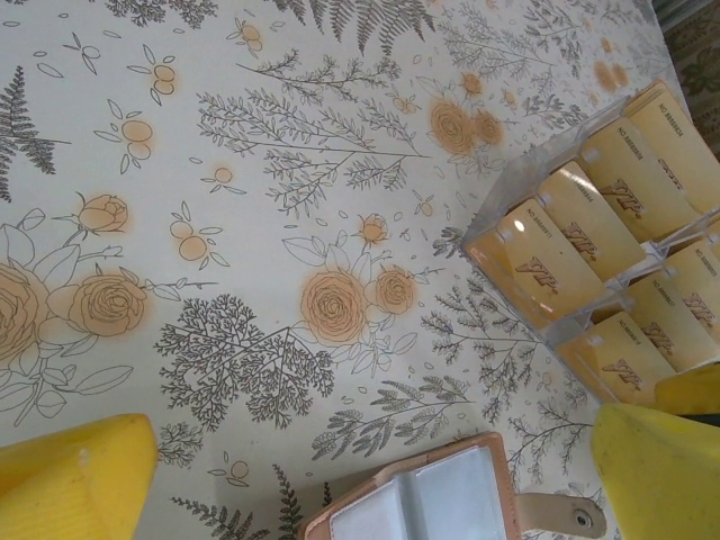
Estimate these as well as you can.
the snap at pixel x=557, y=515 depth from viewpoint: 0.247 m
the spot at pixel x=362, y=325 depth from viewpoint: 0.243 m
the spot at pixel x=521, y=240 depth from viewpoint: 0.284 m
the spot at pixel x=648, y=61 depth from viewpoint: 0.569 m
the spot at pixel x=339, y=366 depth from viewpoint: 0.230 m
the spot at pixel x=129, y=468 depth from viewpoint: 0.086 m
